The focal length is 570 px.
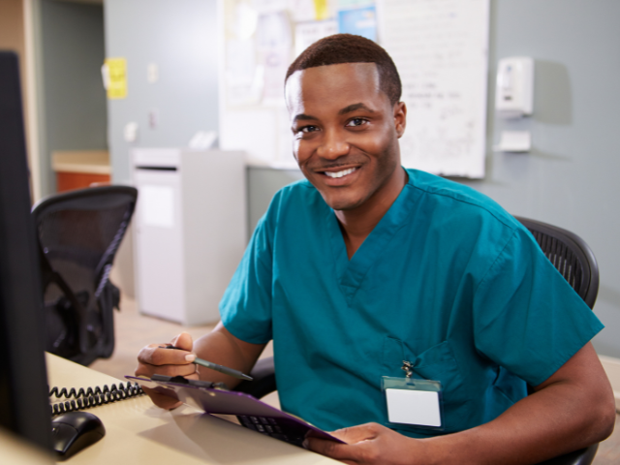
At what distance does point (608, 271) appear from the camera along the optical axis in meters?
2.21

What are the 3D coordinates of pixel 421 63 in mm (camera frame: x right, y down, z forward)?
(505, -763, 2588)

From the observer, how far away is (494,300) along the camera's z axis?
80cm

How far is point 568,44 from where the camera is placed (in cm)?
222

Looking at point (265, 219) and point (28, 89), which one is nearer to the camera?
point (265, 219)

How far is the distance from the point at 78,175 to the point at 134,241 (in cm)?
148

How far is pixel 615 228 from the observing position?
2.19m

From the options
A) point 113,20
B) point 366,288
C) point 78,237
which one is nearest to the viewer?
point 366,288

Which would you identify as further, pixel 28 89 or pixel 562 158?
pixel 28 89

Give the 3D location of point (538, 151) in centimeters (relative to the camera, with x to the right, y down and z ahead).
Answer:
(93, -33, 234)

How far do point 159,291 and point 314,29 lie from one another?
1680 mm

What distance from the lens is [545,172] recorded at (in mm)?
2334

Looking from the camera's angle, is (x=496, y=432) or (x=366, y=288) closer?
(x=496, y=432)

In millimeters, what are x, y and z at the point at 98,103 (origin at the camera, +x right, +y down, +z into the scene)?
(-1981, -1210, 5363)

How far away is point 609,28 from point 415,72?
800 mm

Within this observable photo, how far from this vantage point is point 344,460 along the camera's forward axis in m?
0.64

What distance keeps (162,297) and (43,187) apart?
93.9 inches

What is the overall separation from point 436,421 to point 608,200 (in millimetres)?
1742

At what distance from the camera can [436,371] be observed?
84cm

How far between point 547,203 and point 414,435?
178cm

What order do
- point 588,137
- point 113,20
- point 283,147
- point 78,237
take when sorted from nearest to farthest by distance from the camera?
point 78,237, point 588,137, point 283,147, point 113,20

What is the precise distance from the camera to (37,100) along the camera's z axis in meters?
4.93

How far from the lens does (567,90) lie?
7.36ft
